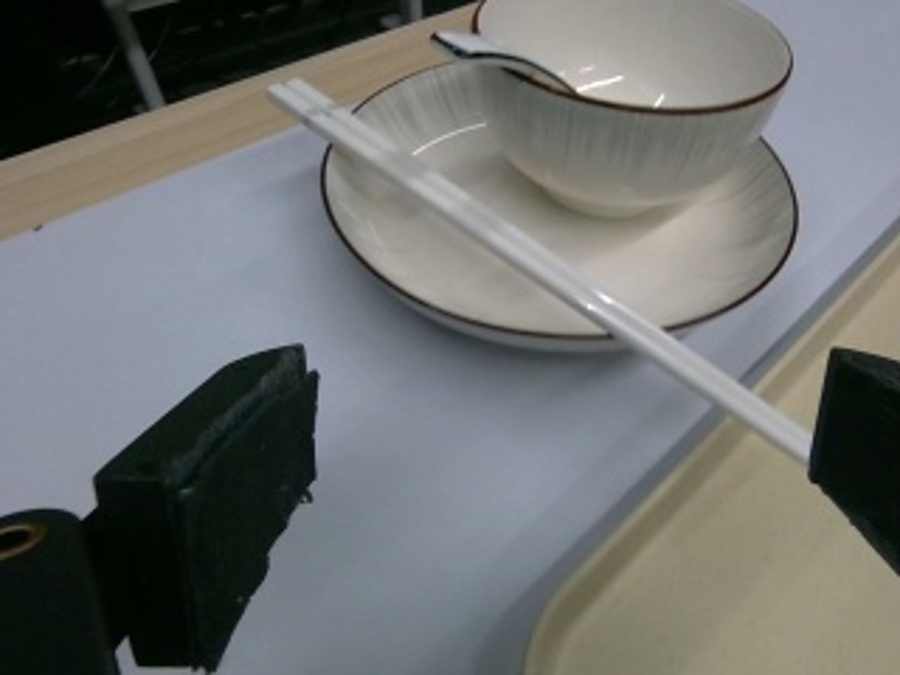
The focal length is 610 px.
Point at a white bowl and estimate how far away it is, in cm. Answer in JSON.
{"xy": [676, 66], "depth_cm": 25.8}
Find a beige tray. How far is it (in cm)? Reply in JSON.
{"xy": [735, 583], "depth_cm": 16.9}
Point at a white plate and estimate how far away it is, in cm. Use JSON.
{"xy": [684, 260], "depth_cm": 24.0}
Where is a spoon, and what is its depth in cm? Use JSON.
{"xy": [471, 49], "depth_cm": 16.9}
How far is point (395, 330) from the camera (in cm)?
22.3
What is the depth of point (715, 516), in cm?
18.1
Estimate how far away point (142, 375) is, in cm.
20.5
